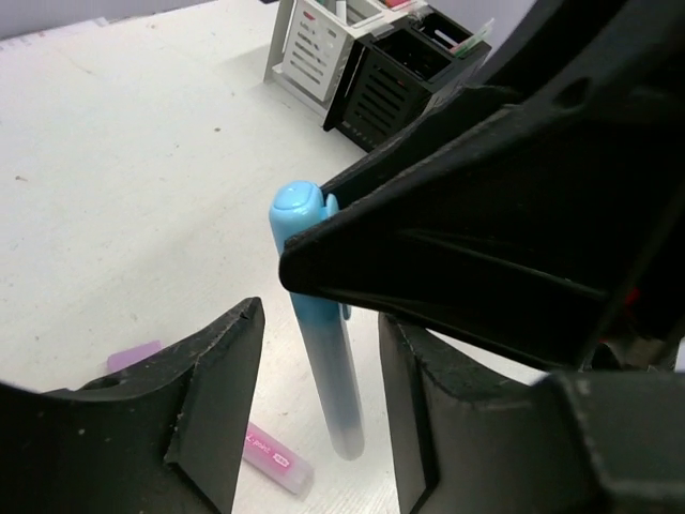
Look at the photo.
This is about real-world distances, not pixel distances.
(1) Measure how far the spot at (163, 220) and the spot at (209, 486) are from each other.
Solution: 36.3 centimetres.
(2) I'm wondering how far the spot at (394, 480) is from the spot at (223, 425).
Solution: 29.6 centimetres.
(3) If I drew a straight line from the spot at (496, 383) to the spot at (111, 91), how long would it be?
Solution: 54.4 centimetres.
(4) In this image, is the spot at (611, 89) over 3 centimetres away from the camera?
Solution: Yes.
(5) How far from the camera would you say the spot at (163, 220) is?
Solution: 41.2 centimetres.
(6) From this vantage point, how far off is the spot at (394, 480)?
Solution: 34.7 centimetres.
